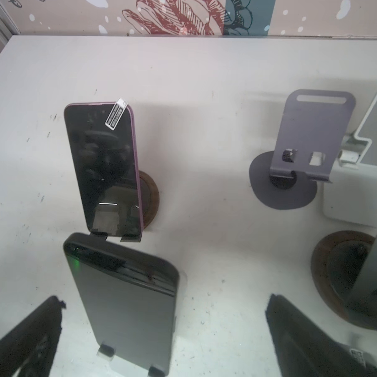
Q1. Which way should you move, and how far in each direction, so you point directly at the black phone at x=123, y=307?
a: right: 1.1 inches, up: 1.7 inches b: left: 1.1 inches, up: 1.7 inches c: left: 1.1 inches, down: 1.7 inches d: right: 1.1 inches, down: 1.7 inches
A1. c

Q2. Which way should you move, and how far in each direction, so you point directly at the purple-edged phone at x=102, y=169?
a: left: 2.7 inches, up: 0.0 inches b: right: 2.7 inches, up: 0.0 inches
A2. a

Q3. What's the forward offset of the purple-edged phone at x=102, y=169 from the fingertips along the tool axis?
a: 5.9 inches b: 3.5 inches c: 2.1 inches
A3. a

